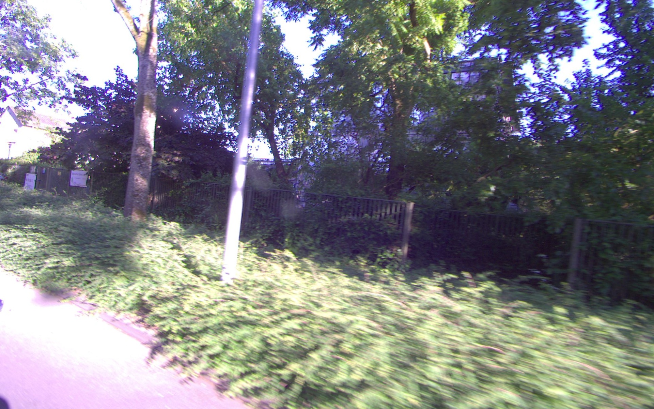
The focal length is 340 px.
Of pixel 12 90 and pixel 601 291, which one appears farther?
pixel 12 90

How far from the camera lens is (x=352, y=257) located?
8367mm

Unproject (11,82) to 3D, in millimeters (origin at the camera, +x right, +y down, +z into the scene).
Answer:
(-17848, -7060, 18889)

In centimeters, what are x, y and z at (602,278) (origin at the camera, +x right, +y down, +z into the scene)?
(477, 109, 584)

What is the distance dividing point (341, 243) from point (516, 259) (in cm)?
428

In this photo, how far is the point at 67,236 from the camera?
520 centimetres

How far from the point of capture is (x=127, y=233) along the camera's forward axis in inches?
198

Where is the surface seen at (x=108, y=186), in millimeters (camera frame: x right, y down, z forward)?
(-9736, -1132, 14895)

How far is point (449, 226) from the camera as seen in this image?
939 cm

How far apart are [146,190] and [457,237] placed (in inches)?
296

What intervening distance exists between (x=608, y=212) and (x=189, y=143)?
47.1ft

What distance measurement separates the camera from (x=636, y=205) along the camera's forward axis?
303 inches

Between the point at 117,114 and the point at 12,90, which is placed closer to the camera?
the point at 117,114

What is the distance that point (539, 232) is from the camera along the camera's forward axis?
844cm

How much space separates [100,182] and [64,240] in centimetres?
1218

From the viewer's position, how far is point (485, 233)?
875cm

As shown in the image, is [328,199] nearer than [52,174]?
Yes

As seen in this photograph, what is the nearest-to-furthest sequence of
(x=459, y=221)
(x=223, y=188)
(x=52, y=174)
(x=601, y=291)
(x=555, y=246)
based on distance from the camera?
(x=601, y=291) < (x=555, y=246) < (x=459, y=221) < (x=223, y=188) < (x=52, y=174)

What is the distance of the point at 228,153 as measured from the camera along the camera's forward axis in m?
13.3

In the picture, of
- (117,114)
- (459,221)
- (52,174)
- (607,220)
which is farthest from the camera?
(52,174)

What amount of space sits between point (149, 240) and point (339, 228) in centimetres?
465

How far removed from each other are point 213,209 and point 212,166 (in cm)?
244

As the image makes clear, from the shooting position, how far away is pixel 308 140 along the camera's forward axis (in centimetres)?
1465
